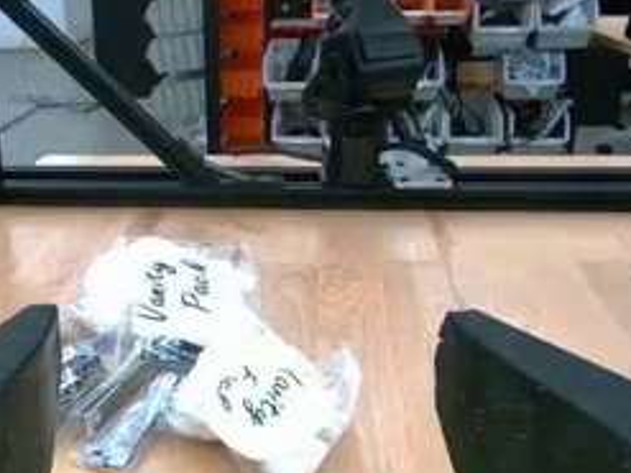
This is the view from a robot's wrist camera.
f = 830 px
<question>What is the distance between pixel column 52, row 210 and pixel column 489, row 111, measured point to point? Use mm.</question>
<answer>1814</answer>
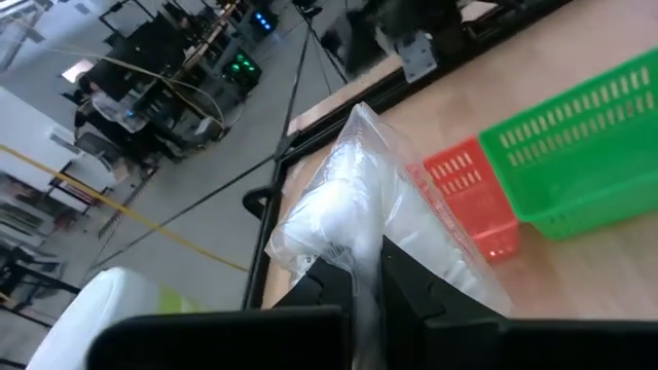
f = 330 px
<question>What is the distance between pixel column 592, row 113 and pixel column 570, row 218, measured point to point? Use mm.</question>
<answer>116</answer>
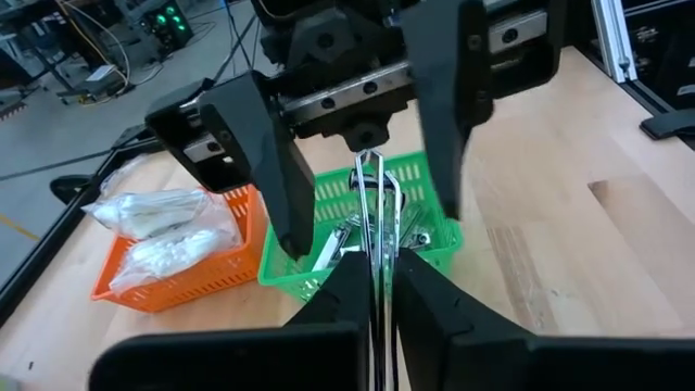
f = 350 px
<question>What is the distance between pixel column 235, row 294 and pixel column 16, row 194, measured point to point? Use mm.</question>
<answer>3290</answer>
